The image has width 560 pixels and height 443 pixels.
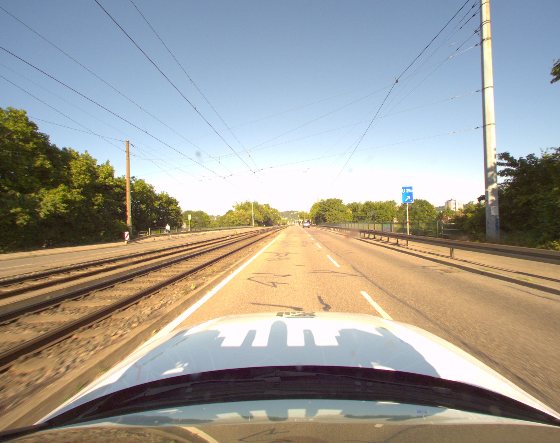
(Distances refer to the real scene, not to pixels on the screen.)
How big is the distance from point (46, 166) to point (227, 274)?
77.8 feet

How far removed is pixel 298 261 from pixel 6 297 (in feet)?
24.9

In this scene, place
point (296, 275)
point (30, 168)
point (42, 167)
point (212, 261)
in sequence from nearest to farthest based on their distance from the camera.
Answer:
point (296, 275) → point (212, 261) → point (42, 167) → point (30, 168)

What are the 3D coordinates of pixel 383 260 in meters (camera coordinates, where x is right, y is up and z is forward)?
(3.99, -1.49, 8.93)

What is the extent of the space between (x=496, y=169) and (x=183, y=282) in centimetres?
1452

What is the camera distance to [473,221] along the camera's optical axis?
12.4 m

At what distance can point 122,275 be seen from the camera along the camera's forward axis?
7233mm

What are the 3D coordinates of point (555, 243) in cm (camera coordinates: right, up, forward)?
(996, -80, 803)

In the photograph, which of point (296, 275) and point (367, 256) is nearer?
point (296, 275)

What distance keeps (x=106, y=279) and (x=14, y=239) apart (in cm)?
1802

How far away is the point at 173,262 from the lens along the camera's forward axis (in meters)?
9.07

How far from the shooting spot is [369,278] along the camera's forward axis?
6.29 m

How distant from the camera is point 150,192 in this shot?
3884 cm

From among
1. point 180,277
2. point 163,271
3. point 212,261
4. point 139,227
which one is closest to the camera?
point 180,277

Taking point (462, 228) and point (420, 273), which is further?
point (462, 228)

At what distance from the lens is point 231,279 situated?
21.7 ft

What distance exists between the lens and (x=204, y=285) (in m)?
5.52

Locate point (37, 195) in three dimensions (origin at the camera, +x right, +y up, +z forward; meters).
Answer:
(-18.97, 2.01, 19.77)

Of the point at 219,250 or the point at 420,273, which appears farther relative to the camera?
the point at 219,250

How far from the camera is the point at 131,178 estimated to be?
31.6m

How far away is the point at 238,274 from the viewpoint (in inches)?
289

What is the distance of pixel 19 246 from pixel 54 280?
16.1m

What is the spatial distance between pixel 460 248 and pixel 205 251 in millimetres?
10793
